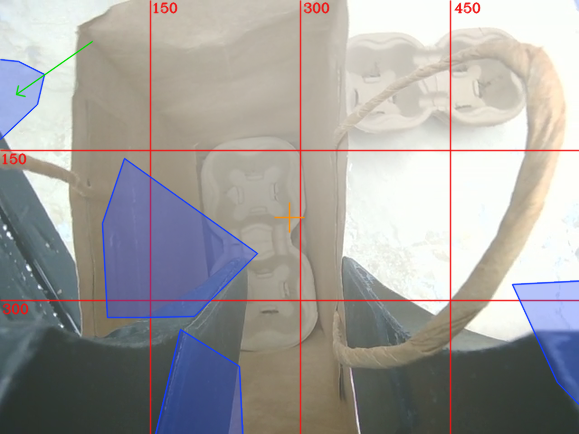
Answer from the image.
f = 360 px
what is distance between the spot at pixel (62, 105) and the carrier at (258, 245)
~27.0 cm
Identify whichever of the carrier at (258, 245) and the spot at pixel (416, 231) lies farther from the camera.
The spot at pixel (416, 231)
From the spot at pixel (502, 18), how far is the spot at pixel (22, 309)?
~66.6 cm
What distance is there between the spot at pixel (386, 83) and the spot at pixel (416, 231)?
~17.8 cm
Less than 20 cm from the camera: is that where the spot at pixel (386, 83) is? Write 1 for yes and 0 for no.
0
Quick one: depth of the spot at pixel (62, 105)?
~39.1 cm
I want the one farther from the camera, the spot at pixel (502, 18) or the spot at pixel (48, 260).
The spot at pixel (502, 18)
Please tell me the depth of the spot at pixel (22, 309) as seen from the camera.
~37.5 cm
